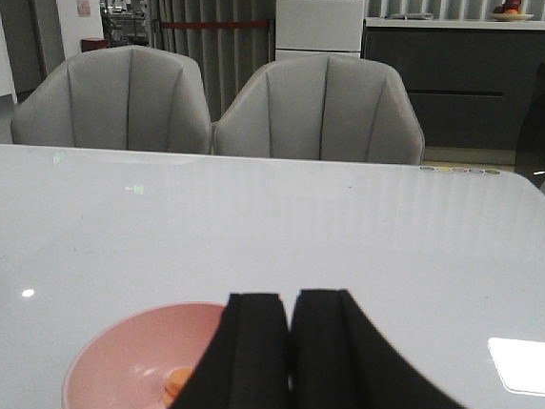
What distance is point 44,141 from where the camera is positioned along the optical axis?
3.693 feet

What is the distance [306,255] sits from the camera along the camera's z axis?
56.8 cm

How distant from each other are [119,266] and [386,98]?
765 mm

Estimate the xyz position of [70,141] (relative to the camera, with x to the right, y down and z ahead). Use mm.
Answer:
(-495, -155, 1166)

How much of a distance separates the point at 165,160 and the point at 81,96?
1.339 ft

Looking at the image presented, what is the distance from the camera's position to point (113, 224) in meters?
0.654

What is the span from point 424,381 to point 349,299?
33mm

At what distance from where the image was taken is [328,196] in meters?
0.742

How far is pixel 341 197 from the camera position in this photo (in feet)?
2.419

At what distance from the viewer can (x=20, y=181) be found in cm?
81.5

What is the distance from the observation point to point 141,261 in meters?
0.559

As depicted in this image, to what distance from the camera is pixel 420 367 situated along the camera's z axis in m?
0.396

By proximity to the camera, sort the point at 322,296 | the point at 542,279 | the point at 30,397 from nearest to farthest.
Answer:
the point at 322,296 → the point at 30,397 → the point at 542,279

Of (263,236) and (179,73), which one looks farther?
(179,73)

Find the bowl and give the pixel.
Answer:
[120, 348]

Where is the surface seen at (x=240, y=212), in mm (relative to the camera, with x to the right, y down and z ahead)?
(-47, 11, 688)

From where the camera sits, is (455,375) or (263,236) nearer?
(455,375)

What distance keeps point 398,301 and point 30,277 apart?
401 mm
